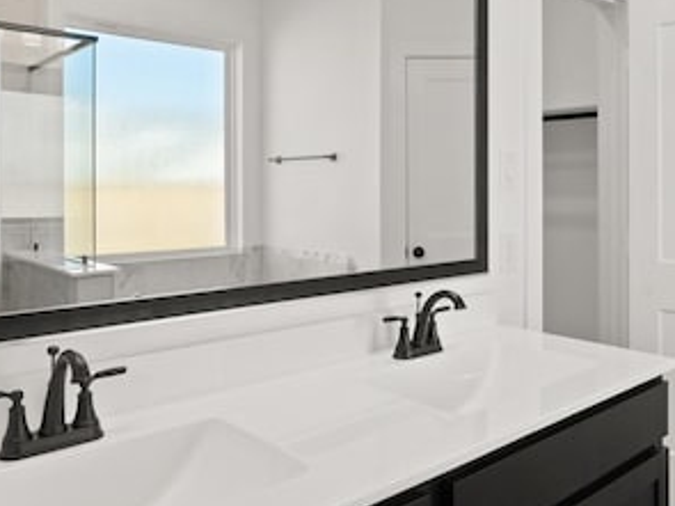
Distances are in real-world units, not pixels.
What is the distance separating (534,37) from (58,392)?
1.73 meters

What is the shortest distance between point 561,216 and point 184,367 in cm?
243

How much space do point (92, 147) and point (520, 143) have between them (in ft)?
4.41

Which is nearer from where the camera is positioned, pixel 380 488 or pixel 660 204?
pixel 380 488

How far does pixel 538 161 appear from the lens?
229 centimetres

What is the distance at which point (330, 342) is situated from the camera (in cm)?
167

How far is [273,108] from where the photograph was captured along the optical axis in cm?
157

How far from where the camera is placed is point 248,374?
1.51 meters

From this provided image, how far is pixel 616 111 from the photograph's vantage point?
9.02 feet

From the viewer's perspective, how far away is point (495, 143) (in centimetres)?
209

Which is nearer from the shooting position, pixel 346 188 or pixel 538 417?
pixel 538 417

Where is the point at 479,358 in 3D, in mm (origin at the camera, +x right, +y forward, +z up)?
(346, 1742, -248)

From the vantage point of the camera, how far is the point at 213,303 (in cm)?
147

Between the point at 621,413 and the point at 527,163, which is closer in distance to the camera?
the point at 621,413

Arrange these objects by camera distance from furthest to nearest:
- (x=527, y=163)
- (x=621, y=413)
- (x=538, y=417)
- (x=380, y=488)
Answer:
(x=527, y=163) > (x=621, y=413) > (x=538, y=417) > (x=380, y=488)

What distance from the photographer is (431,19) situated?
6.25 feet

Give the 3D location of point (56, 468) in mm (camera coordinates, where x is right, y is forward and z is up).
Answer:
(-408, 1104, -308)

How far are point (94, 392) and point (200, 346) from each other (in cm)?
21

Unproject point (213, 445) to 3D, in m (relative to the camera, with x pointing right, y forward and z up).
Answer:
(-0.20, 1.25, -0.32)

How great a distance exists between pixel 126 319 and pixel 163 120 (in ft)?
1.29

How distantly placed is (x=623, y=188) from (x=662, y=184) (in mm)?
195

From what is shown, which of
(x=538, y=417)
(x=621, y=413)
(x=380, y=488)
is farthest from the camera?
(x=621, y=413)

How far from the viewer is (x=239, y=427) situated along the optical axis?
1240 millimetres
